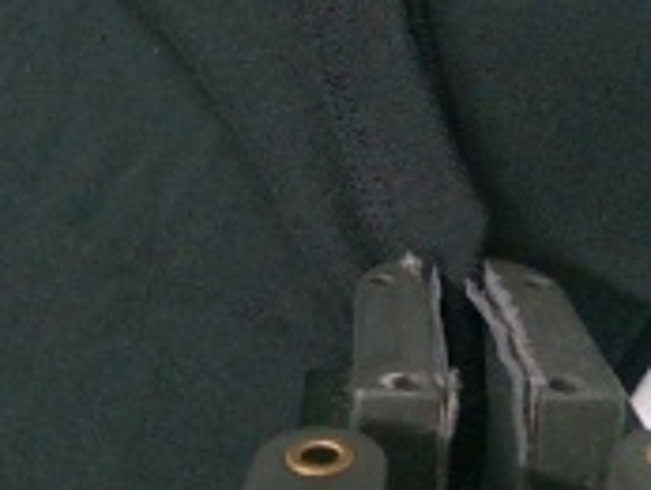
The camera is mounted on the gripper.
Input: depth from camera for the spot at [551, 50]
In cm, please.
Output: 11.9 cm
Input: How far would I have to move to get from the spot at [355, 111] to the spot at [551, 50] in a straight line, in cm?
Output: 3.0 cm
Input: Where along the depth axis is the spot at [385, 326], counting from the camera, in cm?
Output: 8.4 cm
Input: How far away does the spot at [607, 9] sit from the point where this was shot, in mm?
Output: 115 mm
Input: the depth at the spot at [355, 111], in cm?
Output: 12.5 cm
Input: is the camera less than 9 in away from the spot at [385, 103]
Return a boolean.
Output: true
